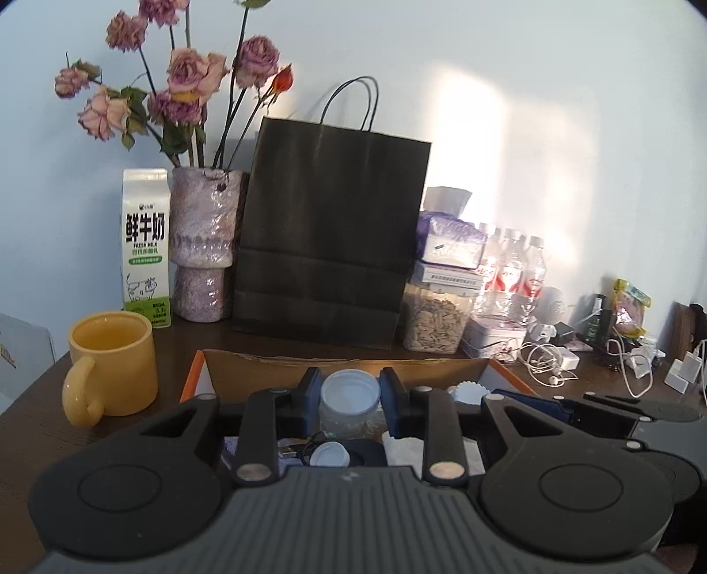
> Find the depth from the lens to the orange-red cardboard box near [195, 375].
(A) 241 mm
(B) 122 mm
(A)
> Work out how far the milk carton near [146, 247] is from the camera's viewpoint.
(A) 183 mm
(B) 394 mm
(B)
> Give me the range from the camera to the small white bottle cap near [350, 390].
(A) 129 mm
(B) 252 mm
(A)
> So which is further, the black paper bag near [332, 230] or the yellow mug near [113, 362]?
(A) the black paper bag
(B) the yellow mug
(A)
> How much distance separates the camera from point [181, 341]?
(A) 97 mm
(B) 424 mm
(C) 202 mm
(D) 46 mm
(B)
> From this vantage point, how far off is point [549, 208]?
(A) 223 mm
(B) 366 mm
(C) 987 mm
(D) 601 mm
(D)
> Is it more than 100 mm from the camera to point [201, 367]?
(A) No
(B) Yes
(B)
